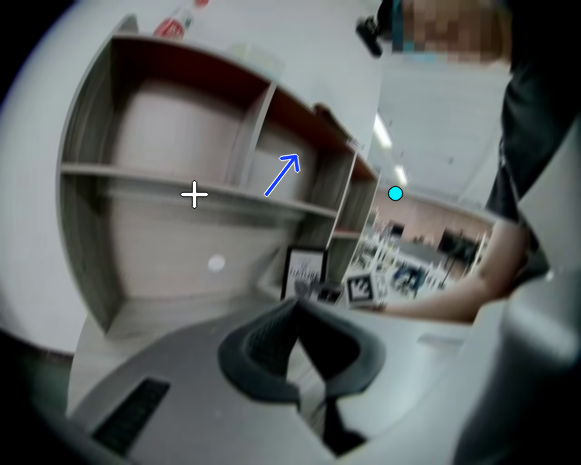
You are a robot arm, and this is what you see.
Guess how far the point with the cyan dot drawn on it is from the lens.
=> About 146.4 in
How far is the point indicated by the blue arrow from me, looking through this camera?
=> About 16.2 in
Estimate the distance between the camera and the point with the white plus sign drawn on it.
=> About 10.6 in
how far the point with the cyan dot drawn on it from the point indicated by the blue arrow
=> About 187.9 in
